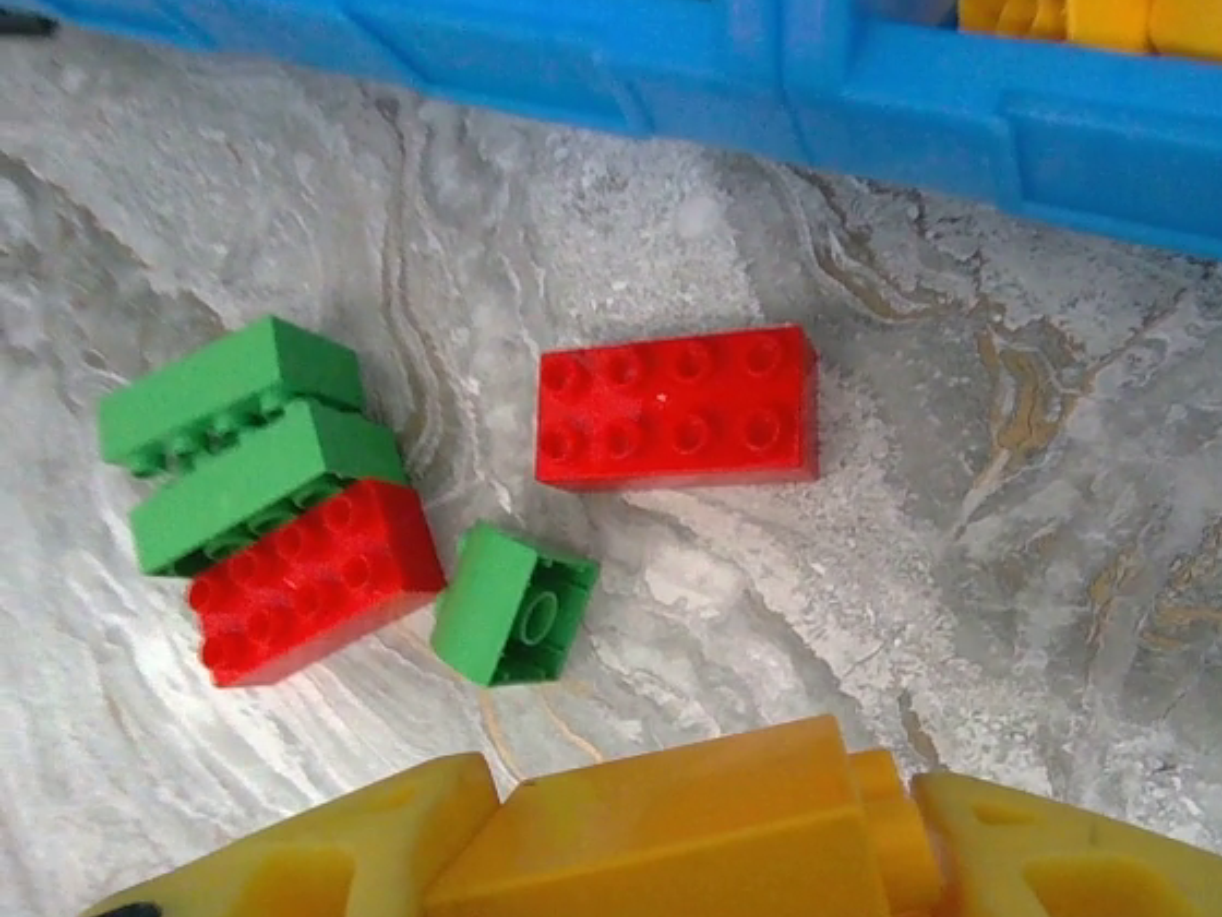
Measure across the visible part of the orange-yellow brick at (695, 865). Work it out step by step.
Real span: about 3.7 cm
Opposite edges: (450, 865), (878, 865)
Span in pixels = 878 - 450 = 428 px
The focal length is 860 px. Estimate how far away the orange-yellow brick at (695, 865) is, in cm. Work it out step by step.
Depth = focal length * real span / span in pixels = 860 * 3.7 / 428 = 7.4 cm
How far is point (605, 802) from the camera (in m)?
0.08
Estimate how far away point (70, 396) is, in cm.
28.5
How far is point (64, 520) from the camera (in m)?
0.28
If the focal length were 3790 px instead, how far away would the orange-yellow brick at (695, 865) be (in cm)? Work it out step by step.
Depth = focal length * real span / span in pixels = 3790 * 3.7 / 428 = 32.8 cm
